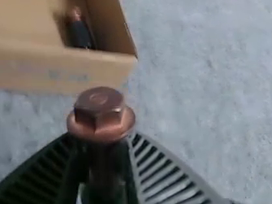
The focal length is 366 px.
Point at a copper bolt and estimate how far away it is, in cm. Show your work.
Position in the image: (101, 115)
Edge pixels: (74, 106), (133, 126)
Size in pixels = √((133 − 74)² + (126 − 106)²) = 62 px
Physical size ≈ 2.0 cm
Distance = focal length × physical size ÷ size in pixels = 366 × 2.0 ÷ 62 = 11.8 cm
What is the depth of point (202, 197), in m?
0.092
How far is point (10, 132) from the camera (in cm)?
24.5
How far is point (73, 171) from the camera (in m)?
0.112
